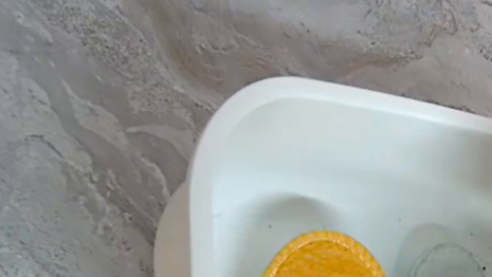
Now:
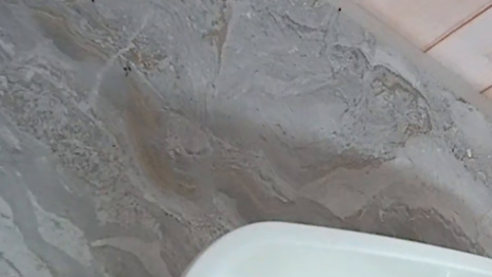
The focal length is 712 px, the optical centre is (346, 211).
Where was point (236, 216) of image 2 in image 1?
hidden
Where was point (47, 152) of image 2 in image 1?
[78, 45]
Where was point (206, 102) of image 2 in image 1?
[228, 0]
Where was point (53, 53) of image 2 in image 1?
out of view
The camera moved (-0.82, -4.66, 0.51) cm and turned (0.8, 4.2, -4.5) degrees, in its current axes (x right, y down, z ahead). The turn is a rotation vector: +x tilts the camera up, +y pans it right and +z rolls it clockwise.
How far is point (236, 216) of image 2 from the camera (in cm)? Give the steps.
Same point in image 1: hidden, so can't triangulate
Depth by eye ≈ 32.5 cm
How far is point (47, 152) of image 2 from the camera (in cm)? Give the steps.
Same point in image 1: (78, 45)
Lens distortion: small, but non-square pixels can throw off triangulation
Depth by eye ≈ 27.4 cm
